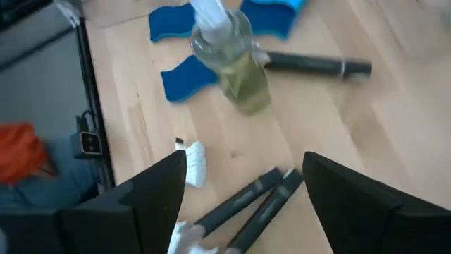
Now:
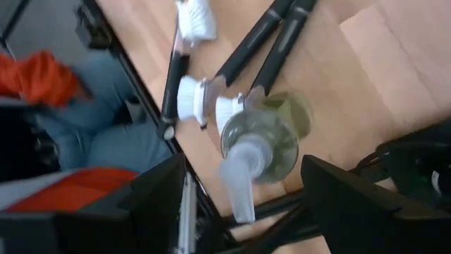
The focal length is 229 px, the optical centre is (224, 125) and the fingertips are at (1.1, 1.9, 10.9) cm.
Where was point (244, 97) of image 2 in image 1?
[219, 252]
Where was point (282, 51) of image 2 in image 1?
[262, 222]
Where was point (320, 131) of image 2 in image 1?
out of view
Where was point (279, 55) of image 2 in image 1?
[258, 225]
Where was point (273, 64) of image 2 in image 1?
[251, 232]
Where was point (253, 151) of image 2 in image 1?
out of view
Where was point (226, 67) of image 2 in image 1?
[208, 219]
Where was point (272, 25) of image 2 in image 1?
[256, 195]
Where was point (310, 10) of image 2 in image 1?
[291, 194]
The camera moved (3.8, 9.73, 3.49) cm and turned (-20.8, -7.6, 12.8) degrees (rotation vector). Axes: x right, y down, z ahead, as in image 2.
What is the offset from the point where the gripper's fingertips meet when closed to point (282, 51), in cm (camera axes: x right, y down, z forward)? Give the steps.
In image 1: (262, 222)
Lens distortion: small
With the camera's turn undone = (262, 222) rotated by (20.8, 7.6, -12.8) degrees = (301, 122)
Parallax in y = 122 - 51 = 71 px
Pixels from centre = 122 - 125 = -3 px
Depth = (focal length · move down - pixels from centre · move ahead) / parallax = (229 · 9.73 - (-3) · 3.49) / 71 = (2228.17 - (-10.47)) / 71 = 2238.64 / 71 = 31.5 cm
Right of the camera = (x - centre x) · depth / focal length = (282 - 224) · 31.5 / 229 = 8.0 cm
Down from the camera = (y - centre y) · depth / focal length = (51 - 125) · 31.5 / 229 = -10.2 cm
From the fingertips = (right, down, depth) - fingertips = (8.0, -10.2, 31.5) - (1.1, 1.9, 10.9) = (6.9, -12.1, 20.6) cm
Between the fingers? no
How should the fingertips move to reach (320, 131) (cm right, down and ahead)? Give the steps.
In image 1: out of view, so can't triangulate
Depth by eye ≈ 34.1 cm
Right of the camera = (x - centre x) · depth / focal length = (320 - 224) · 34.1 / 229 = 14.3 cm
Down from the camera = (y - centre y) · depth / focal length = (131 - 125) · 34.1 / 229 = 0.9 cm
From the fingertips = (right, down, depth) - fingertips = (14.3, 0.9, 34.1) - (1.1, 1.9, 10.9) = (13.2, -1.0, 23.2) cm
Between the fingers? no
